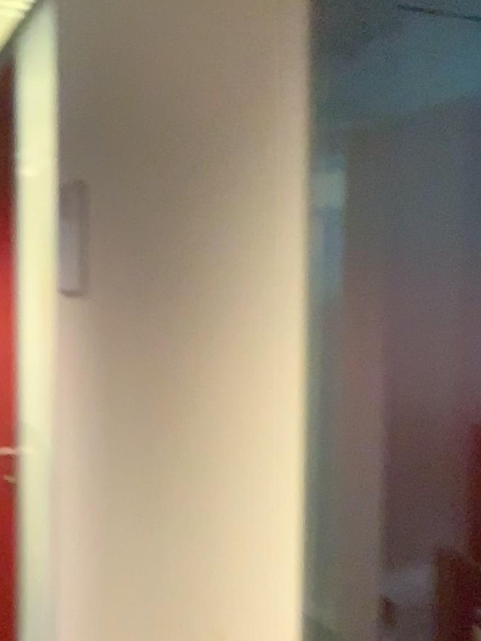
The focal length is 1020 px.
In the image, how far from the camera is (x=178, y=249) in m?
1.52

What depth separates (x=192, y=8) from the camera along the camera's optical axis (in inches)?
58.1

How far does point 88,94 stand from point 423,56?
116 cm

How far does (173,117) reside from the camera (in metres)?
1.55

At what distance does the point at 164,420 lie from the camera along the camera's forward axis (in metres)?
1.58

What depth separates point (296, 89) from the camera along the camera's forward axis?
43.3 inches

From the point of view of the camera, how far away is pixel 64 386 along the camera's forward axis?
2274 millimetres

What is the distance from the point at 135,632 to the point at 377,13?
1.12m

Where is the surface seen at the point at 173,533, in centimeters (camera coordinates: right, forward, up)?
(-10, 152, -32)

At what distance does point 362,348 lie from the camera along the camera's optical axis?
3.41 ft

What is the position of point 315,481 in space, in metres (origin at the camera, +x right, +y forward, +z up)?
(0.08, 1.07, -0.17)

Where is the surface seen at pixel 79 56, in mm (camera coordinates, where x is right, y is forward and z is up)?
(-332, 2147, 544)

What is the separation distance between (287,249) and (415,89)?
0.70 feet

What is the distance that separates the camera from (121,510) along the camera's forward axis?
1.83 meters

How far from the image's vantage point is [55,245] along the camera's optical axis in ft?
8.14
